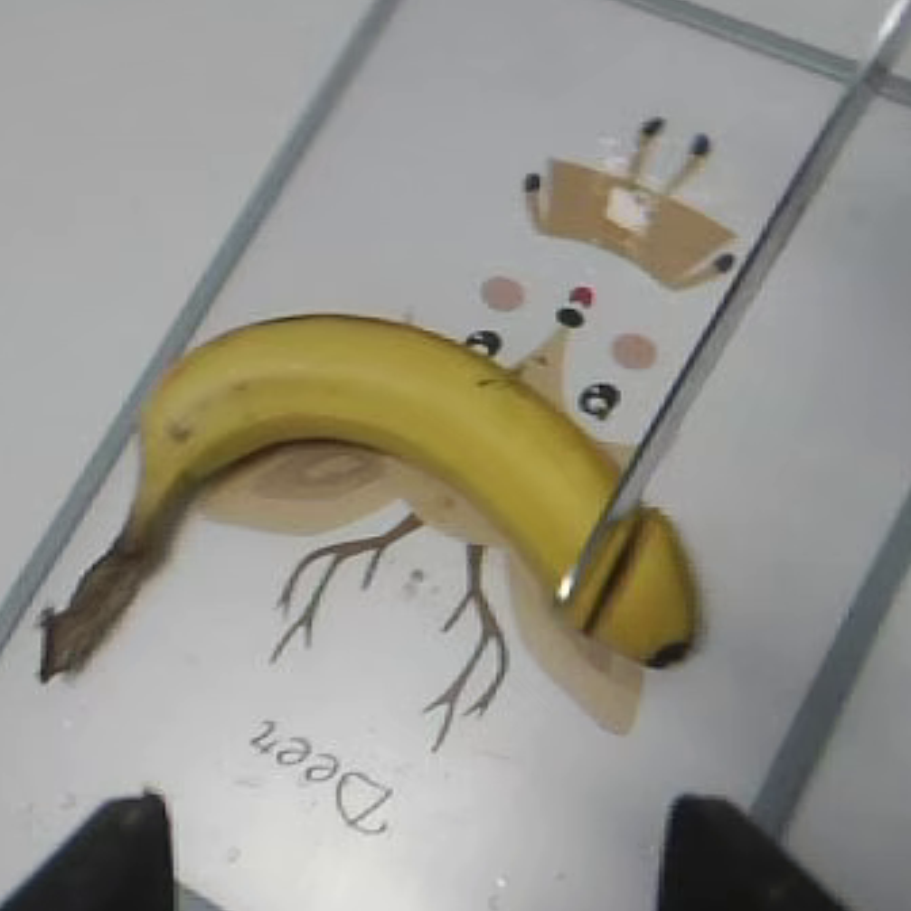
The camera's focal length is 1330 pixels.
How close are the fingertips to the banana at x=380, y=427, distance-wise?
9.8 in
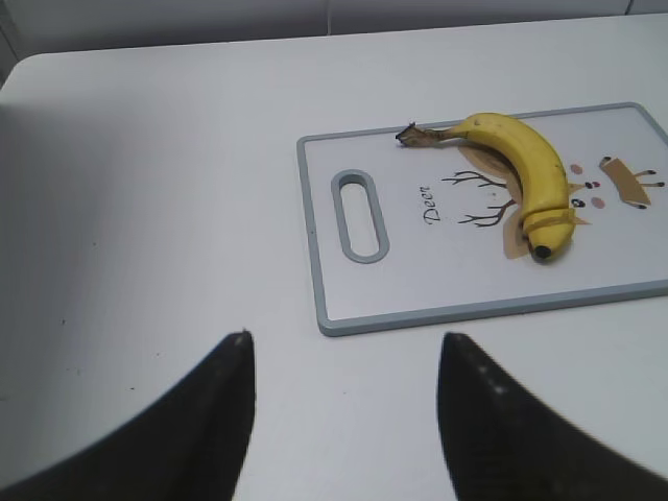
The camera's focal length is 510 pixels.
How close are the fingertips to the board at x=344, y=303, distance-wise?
10.8 in
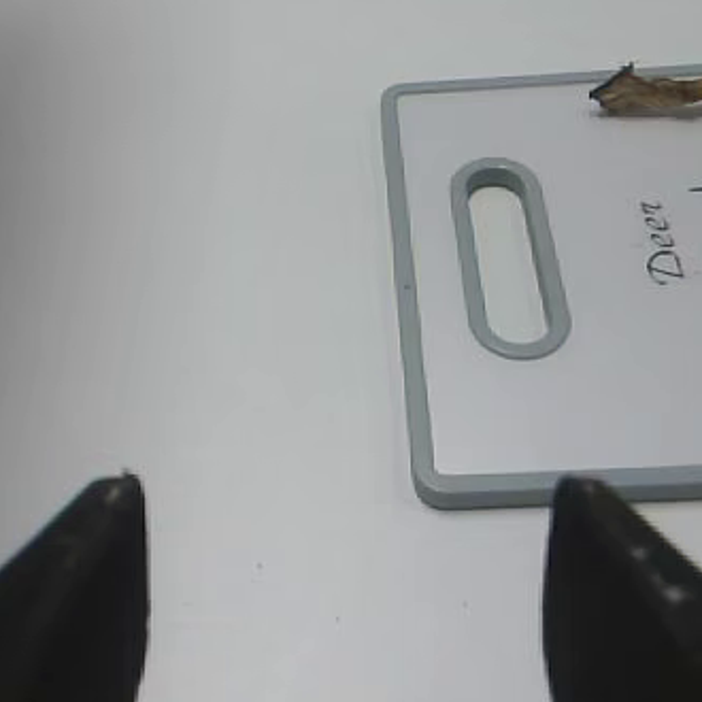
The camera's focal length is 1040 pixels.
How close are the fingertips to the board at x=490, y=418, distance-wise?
11.0 in
